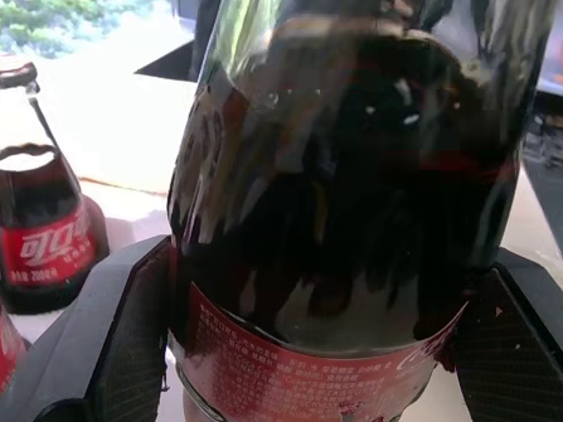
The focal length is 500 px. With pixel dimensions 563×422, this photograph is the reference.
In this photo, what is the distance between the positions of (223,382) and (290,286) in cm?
2.5

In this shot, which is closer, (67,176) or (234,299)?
(234,299)

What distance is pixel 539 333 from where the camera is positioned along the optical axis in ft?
0.221

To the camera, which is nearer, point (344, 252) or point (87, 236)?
point (344, 252)

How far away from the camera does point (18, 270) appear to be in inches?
9.35

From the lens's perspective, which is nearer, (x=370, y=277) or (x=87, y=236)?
(x=370, y=277)

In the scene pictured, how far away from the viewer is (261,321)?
7.1 cm

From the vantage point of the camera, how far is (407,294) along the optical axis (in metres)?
0.070

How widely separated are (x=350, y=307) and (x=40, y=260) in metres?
0.211

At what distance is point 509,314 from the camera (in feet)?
0.238

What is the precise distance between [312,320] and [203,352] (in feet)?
0.077

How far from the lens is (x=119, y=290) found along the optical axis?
71mm

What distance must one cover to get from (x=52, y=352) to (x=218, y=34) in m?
0.049

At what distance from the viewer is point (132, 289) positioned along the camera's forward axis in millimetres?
73

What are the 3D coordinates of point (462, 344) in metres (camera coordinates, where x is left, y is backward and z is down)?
(-0.031, -0.085, 0.023)

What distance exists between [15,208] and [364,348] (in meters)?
0.208

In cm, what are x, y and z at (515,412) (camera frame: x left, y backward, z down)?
(-3.3, -7.1, 2.8)

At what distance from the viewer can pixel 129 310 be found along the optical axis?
70mm

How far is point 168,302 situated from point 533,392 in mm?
59

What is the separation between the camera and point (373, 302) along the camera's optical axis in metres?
0.069

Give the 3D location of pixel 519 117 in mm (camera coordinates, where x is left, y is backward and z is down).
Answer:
(-32, -68, -13)
